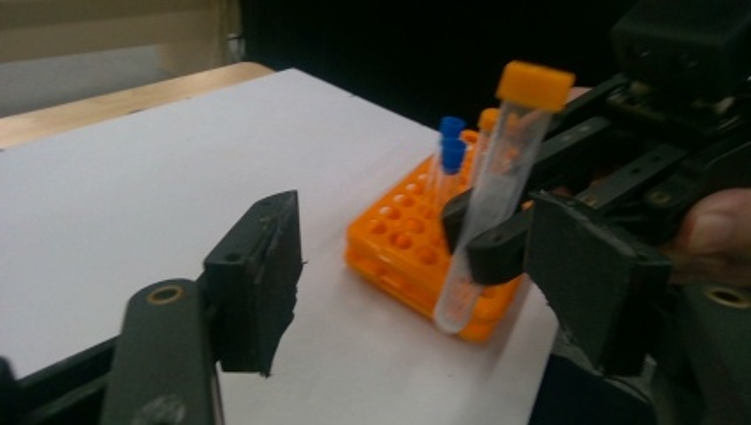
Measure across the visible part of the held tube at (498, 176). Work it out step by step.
Physical size ≈ 11.0 cm
Edges: (438, 326), (542, 68)
Size in the image = sqrt((542 - 438)^2 + (326 - 68)^2) = 278 px
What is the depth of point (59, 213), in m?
0.313
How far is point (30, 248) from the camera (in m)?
0.282
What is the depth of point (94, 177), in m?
0.353
